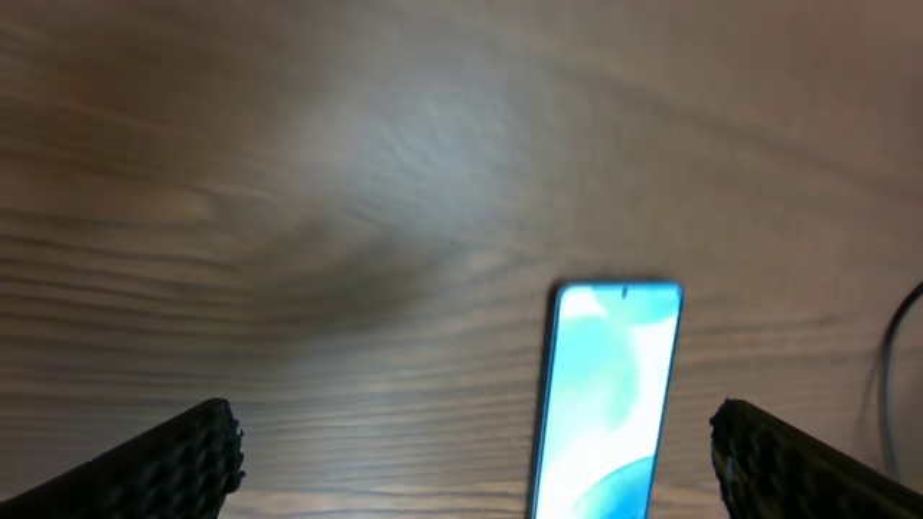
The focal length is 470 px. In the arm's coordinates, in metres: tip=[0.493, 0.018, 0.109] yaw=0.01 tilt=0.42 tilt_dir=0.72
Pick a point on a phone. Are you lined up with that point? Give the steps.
Phone: pixel (613, 317)
Spot straight below the gripper: (374, 291)
Gap right in the image ≈ 0.116 m
Gap up in the image ≈ -0.019 m
Image right, in the arm's axes = (cos(yaw), sin(yaw)) = (cos(0.01), sin(0.01)) = (1.000, 0.010)
Image up, in the arm's axes = (-sin(yaw), cos(yaw)) = (-0.010, 1.000)
Move = gap right × image right + gap up × image up = 0.116 × (1.000, 0.010) + (-0.019) × (-0.010, 1.000) = (0.116, -0.018) m
New position = tip + move = (0.493, 0.018) + (0.116, -0.018) = (0.609, 0.000) m
Distance to move = √(0.116² + (-0.018)²) = 0.117 m
Lined up (within 0.02 m)? 0.117 ≥ 0.02, so no
